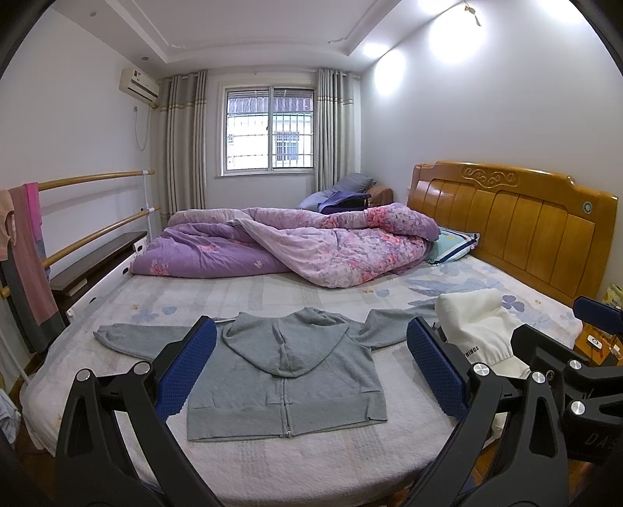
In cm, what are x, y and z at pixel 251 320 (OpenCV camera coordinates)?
(-18.7, 20.2, 66.4)

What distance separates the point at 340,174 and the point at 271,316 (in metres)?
2.912

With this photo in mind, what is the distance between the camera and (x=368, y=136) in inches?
117.45

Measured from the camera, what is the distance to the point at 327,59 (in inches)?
99.77

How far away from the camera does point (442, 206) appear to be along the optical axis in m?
1.503

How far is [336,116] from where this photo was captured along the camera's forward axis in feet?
10.045

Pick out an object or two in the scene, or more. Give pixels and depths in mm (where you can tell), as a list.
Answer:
- pillow (452, 244): 1192 mm
- wooden headboard (514, 230): 900 mm
- grey zip hoodie (284, 374): 498 mm
- rail (64, 253)
- rumpled purple floral quilt (296, 246): 1037 mm

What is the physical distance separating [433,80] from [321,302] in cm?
205.2

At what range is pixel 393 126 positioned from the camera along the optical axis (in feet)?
7.651

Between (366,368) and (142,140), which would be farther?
(142,140)

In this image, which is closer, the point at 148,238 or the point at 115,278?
the point at 115,278

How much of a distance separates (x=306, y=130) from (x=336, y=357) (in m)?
3.424

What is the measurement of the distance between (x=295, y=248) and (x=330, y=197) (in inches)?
64.57

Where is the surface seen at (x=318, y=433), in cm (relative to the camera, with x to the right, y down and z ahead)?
(0.6, 35.0, 36.0)

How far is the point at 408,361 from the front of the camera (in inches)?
21.20

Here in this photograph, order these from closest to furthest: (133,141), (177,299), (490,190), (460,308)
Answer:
1. (460,308)
2. (177,299)
3. (490,190)
4. (133,141)

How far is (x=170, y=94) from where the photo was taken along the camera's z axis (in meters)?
2.461

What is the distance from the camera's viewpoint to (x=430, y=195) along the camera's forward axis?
5.425ft
